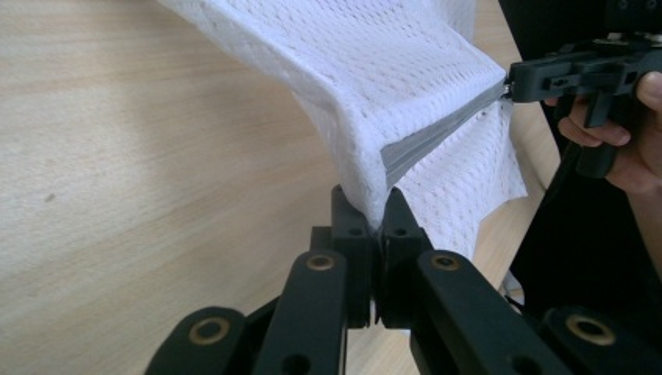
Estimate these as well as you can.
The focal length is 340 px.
### Pick the farther one: point (225, 55) or point (142, 302). Reply in plain English.
Point (225, 55) is further away.

### Camera distance of point (236, 263)? A rough figure will do. Reply in plain English.
Point (236, 263) sits about 12 cm away.

### how far is point (250, 186) from point (225, 55) in real life
A rough figure will do. Reply in plain English.
Estimated: 6 cm.

### 9.2 cm — is point (448, 177) closer than that to the camera? (yes/no)
no

### Quick one: point (250, 186) nearer the lens than point (89, 167)? (yes/no)
no

### depth from camera for point (177, 80)
A rough figure will do. Reply in plain English.
Its depth is about 12 cm.

### Measure the straight-line distance from point (236, 263) to point (177, 80). A rough figure will do. Reply in plain English.
That's roughly 7 cm.

### Compute the norm of the vector from point (448, 177) to point (89, 167). A rough figure will do. Reply in plain English.
Estimated: 18 cm.

